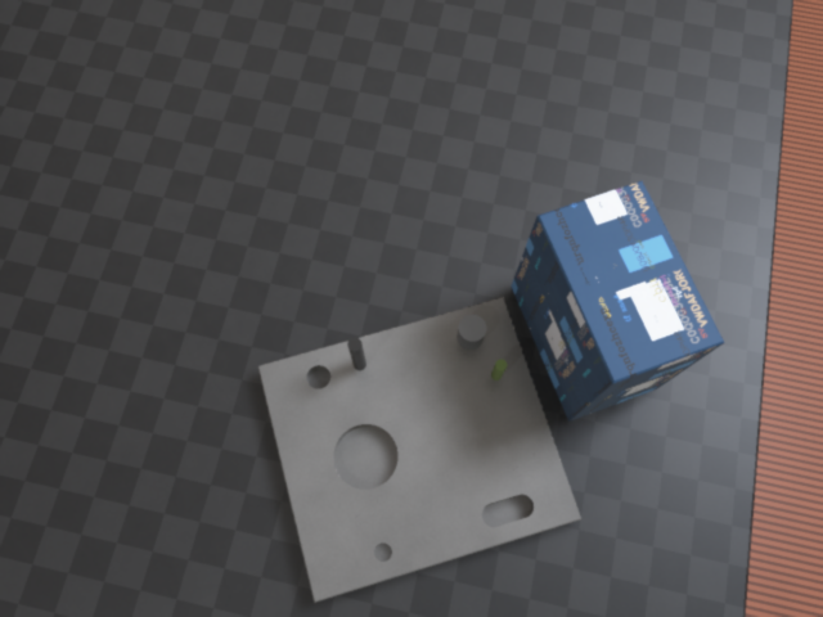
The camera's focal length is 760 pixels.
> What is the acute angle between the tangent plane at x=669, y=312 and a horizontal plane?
0 degrees
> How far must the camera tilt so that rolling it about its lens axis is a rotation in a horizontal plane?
18 degrees
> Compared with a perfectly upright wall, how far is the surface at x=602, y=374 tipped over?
1 degree
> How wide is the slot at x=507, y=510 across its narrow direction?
0.01 m
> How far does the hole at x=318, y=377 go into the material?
0.01 m
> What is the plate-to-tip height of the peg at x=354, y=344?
0.04 m
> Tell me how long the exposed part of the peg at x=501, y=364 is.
0.02 m
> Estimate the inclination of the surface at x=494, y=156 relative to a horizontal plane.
0 degrees
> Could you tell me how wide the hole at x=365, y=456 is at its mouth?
0.03 m
